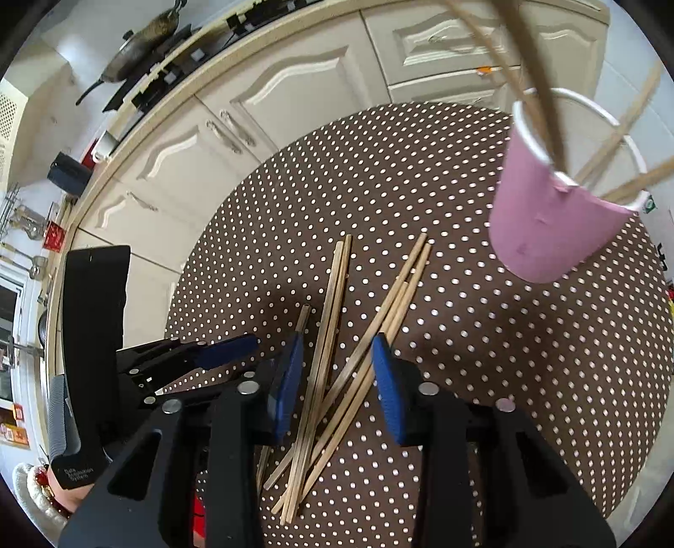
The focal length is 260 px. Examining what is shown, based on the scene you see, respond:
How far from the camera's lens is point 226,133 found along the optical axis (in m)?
0.551

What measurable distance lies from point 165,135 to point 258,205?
0.511m

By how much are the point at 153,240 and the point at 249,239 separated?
3.089 feet

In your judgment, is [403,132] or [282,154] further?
[282,154]

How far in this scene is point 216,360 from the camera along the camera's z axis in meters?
0.170

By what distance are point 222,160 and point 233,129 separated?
0.118 metres

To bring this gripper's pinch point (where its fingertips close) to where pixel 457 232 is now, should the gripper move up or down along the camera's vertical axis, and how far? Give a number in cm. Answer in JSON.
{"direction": "up", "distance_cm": 6.9}

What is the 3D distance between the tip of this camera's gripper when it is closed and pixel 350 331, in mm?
60

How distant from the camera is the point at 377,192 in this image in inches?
8.50

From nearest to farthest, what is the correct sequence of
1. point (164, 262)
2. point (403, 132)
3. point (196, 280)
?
1. point (403, 132)
2. point (196, 280)
3. point (164, 262)

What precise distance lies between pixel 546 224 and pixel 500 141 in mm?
151

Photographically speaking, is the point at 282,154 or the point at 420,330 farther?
the point at 282,154

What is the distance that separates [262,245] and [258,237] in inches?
0.44

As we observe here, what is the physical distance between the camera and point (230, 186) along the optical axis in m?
0.743

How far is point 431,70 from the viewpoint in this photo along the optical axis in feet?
1.465

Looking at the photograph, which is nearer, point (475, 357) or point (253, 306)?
point (475, 357)

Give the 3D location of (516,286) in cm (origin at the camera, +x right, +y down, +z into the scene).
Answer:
(12.8, 0.8, 15.3)

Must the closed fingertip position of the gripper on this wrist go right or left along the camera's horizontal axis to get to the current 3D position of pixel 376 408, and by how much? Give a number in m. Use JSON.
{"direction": "right", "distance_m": 0.027}

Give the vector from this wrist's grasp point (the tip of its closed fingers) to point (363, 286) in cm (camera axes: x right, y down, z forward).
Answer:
(1.9, -2.8, 6.6)

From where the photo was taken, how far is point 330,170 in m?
0.242

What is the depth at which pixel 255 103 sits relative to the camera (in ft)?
1.609

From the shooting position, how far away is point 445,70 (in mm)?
443

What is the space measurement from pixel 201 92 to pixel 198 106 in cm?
4.1

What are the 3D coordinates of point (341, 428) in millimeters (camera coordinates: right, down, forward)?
(4, 109, 164)

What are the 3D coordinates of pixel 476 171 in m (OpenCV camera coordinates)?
(0.120, -0.089, 0.188)

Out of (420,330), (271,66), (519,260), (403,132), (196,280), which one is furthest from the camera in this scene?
(271,66)

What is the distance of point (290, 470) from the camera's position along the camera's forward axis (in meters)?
0.168
